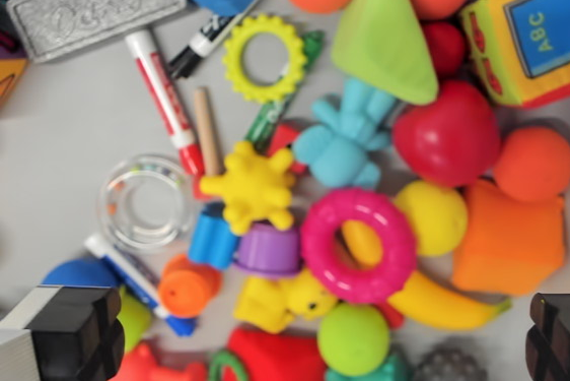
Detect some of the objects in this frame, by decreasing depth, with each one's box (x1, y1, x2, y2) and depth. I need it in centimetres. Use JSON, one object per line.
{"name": "clear ring rattle", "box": [98, 155, 194, 253], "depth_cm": 44.5}
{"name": "yellow toy banana", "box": [387, 271, 511, 330], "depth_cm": 43.6}
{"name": "purple toy cup", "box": [234, 223, 300, 279], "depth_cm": 41.2}
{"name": "magenta ring toy", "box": [301, 188, 417, 304], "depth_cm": 40.9}
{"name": "yellow gear ring", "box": [223, 14, 306, 104], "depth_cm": 40.7}
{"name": "red marker", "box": [126, 29, 204, 177], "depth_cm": 39.9}
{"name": "red ball", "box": [423, 21, 467, 79], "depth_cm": 37.7}
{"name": "red ball", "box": [393, 80, 500, 187], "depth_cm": 36.9}

